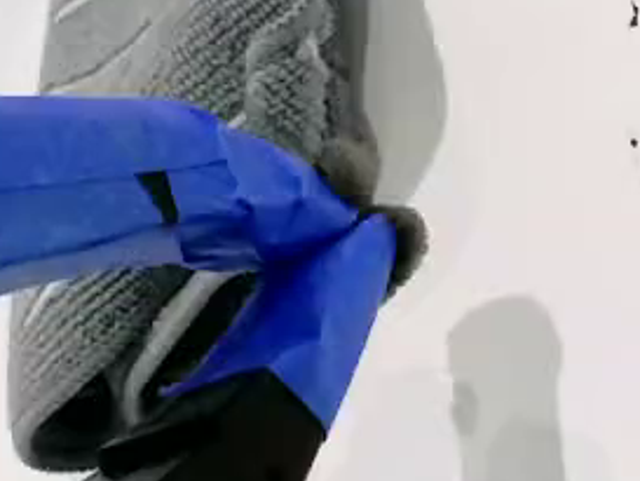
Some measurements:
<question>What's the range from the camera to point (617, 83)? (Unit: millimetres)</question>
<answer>Point (617, 83) sits about 143 millimetres away.</answer>
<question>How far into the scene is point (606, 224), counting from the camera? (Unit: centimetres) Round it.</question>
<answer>Maybe 14 centimetres.</answer>
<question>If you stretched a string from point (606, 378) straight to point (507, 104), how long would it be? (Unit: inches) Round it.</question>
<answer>Around 2 inches.</answer>
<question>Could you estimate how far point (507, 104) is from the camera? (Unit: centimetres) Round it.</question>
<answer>Close to 16 centimetres.</answer>
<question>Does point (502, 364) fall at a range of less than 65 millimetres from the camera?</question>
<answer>no</answer>
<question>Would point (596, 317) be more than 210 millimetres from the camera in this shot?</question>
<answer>no</answer>
